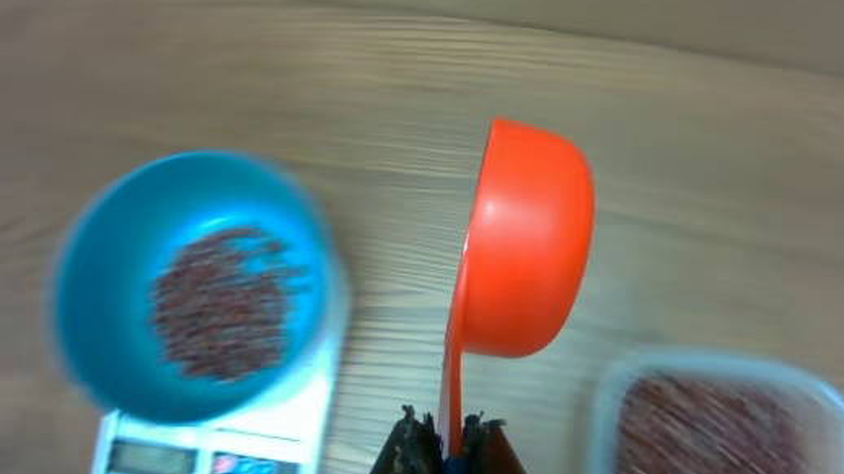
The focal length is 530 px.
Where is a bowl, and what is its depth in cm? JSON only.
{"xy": [199, 193], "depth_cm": 36.4}
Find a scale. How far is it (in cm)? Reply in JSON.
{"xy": [225, 469], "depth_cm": 36.4}
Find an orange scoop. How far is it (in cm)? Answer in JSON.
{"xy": [528, 232], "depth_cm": 11.1}
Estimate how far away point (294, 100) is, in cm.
45.9
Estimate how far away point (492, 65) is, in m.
0.463
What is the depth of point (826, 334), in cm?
39.6
